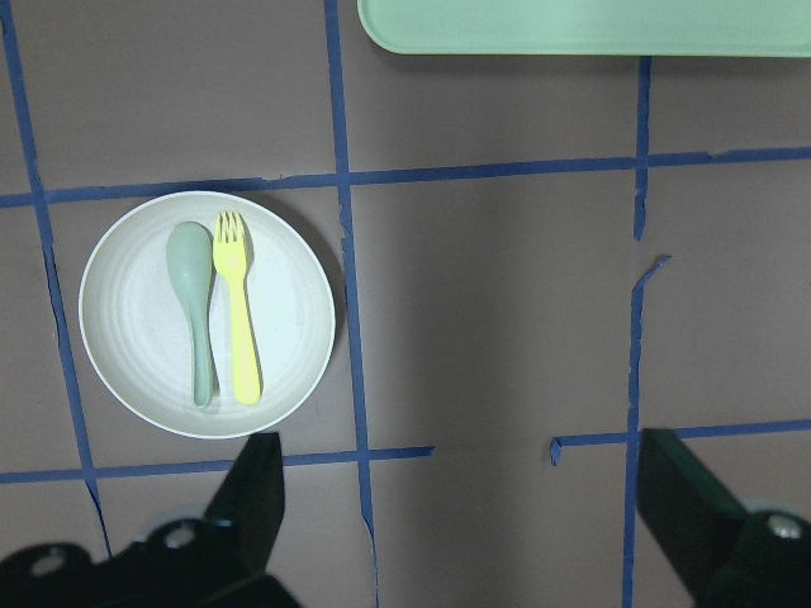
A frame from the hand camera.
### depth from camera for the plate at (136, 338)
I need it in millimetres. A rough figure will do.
485

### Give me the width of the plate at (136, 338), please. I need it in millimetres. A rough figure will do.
194

